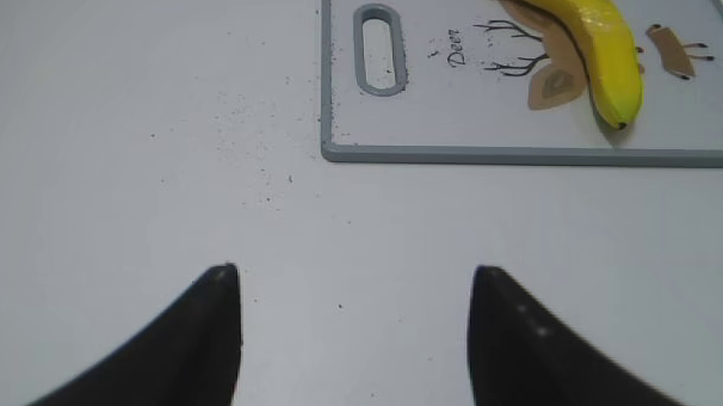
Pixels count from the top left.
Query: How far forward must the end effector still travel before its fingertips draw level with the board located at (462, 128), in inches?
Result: 12.1
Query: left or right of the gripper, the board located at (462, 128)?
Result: right
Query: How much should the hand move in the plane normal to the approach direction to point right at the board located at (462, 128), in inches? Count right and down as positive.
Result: (3.2, 2.4)
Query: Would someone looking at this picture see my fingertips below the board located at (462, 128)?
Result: yes
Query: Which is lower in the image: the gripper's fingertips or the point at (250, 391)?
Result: the point at (250, 391)
